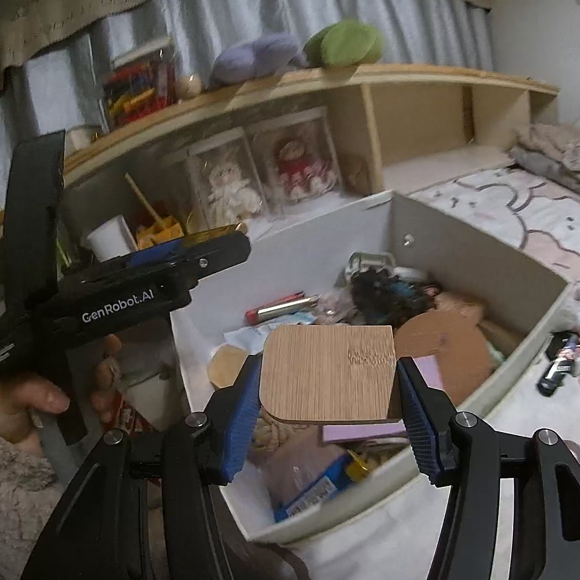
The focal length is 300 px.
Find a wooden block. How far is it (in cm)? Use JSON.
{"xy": [321, 374], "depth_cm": 11.0}
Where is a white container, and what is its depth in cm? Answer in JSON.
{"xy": [112, 241], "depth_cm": 38.2}
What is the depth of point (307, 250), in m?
0.355
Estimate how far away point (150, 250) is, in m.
0.195
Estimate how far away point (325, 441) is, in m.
0.191
